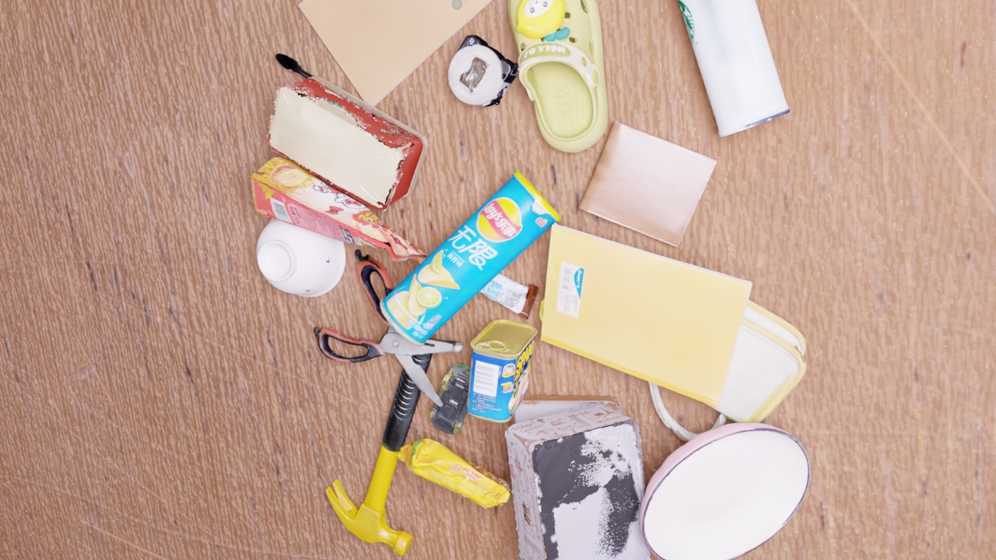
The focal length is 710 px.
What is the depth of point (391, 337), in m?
0.859
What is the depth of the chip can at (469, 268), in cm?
77.8
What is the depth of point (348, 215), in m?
0.779
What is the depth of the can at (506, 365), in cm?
80.6
